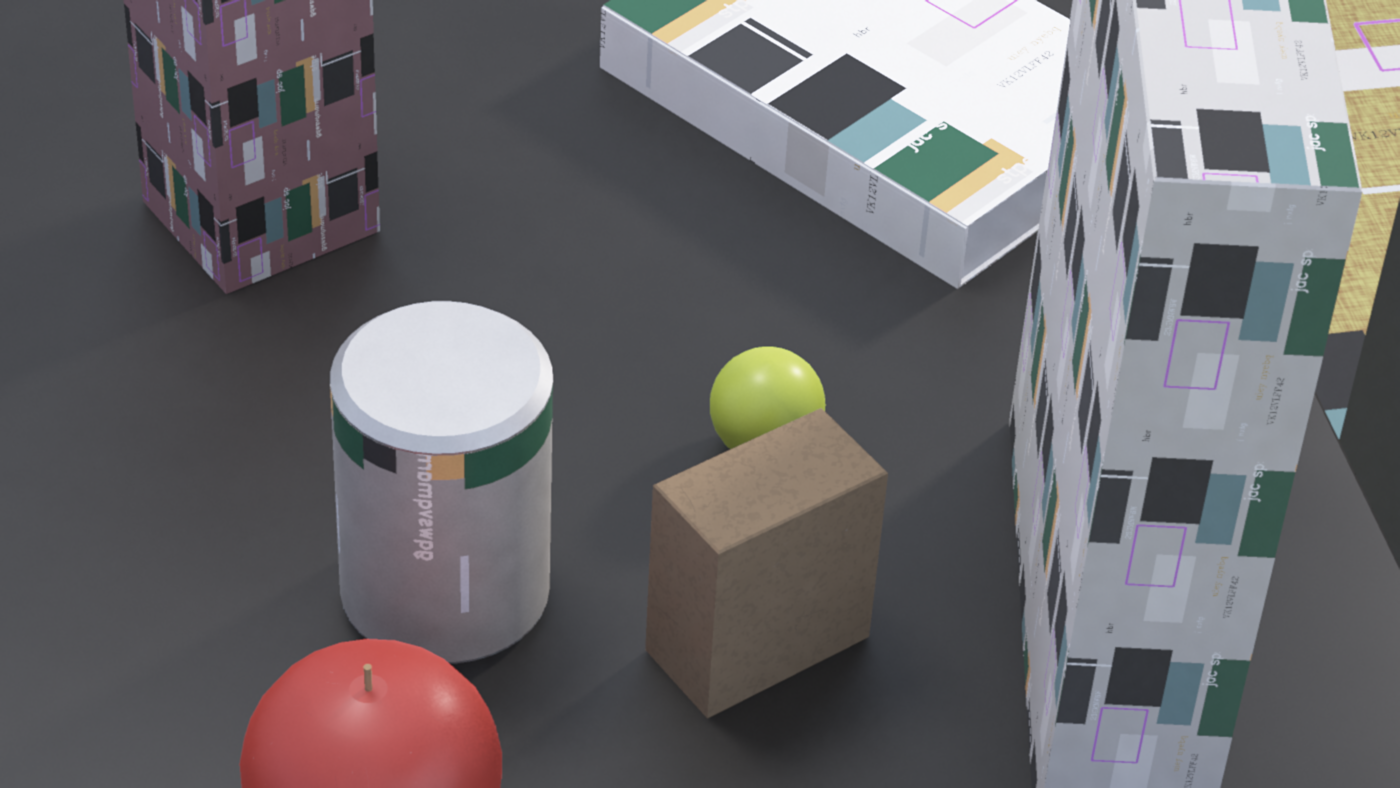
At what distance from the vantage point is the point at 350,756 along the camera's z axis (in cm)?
99.7

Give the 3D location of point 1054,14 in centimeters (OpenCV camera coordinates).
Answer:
(15.0, -16.0, 136.1)

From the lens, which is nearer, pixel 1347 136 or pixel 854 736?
pixel 1347 136

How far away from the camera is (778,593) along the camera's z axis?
1.088m

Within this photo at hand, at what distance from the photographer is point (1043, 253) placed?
3.733 ft

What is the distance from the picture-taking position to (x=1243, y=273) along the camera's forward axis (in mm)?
902

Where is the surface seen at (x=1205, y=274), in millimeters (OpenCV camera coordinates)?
(142, -34, 903)

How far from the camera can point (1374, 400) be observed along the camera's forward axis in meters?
2.020

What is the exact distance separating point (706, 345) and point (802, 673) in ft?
0.564

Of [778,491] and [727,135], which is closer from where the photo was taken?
[778,491]

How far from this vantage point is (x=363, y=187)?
1267mm

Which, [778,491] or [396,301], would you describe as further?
[396,301]

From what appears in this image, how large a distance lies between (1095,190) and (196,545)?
14.22 inches

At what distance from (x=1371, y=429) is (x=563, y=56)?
2.715ft

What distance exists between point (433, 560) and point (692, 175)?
29.6cm

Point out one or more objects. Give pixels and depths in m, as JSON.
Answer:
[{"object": "can", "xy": [443, 478], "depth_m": 1.055}, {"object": "ball", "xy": [762, 394], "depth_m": 1.173}]

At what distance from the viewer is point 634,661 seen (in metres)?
1.127

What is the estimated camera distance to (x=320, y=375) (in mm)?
1226
